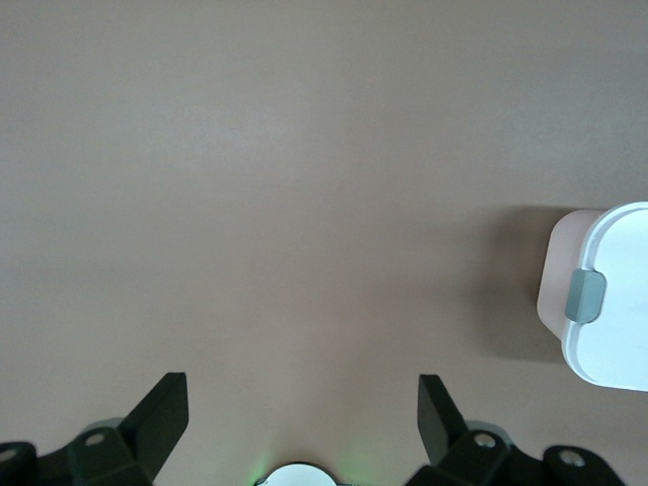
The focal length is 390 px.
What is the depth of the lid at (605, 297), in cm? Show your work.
Actual size ≈ 22.2 cm
Opposite edges: (605, 213), (605, 386)
Size in the image = 386 - 213 = 173 px
Distance = focal length · actual size / size in the image = 390 · 22.2 / 173 = 50.0 cm
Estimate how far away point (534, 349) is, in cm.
64.9
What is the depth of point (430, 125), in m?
0.588
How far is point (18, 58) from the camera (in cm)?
59.8
